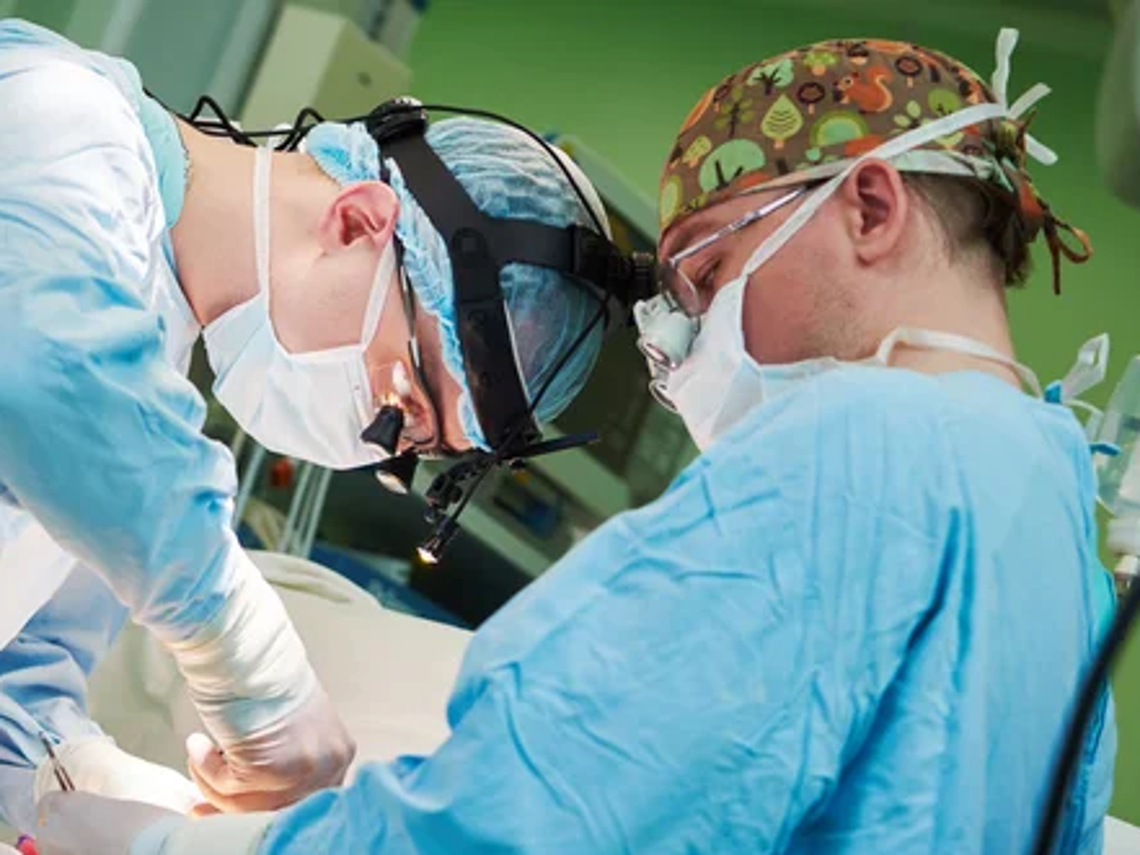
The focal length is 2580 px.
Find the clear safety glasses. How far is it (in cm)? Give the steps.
Pixel: (675, 264)
Edges: (668, 295), (805, 187)
Span in the image = √((805 − 668)² + (295 − 187)²) = 174 px
Physical span ≈ 10.1 cm
Depth = focal length × physical span / span in the image = 2580 × 10.1 / 174 = 149.8 cm
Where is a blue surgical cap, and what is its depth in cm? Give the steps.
Pixel: (500, 197)
Edges: (360, 125), (580, 388)
Span in the image = √((580 − 360)² + (388 − 125)²) = 343 px
Physical span ≈ 20.5 cm
Depth = focal length × physical span / span in the image = 2580 × 20.5 / 343 = 154.2 cm
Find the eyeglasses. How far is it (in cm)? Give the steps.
Pixel: (417, 360)
Edges: (396, 238), (435, 453)
Span in the image = √((435 − 396)² + (453 − 238)²) = 219 px
Physical span ≈ 13.5 cm
Depth = focal length × physical span / span in the image = 2580 × 13.5 / 219 = 159.0 cm
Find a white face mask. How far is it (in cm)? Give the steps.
Pixel: (719, 337)
Edges: (663, 399), (1004, 114)
Span in the image = √((1004 − 663)² + (399 − 114)²) = 444 px
Physical span ≈ 25.0 cm
Depth = focal length × physical span / span in the image = 2580 × 25.0 / 444 = 145.3 cm
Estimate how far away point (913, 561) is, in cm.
118.3
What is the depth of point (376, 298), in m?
1.532
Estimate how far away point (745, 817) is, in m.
1.156
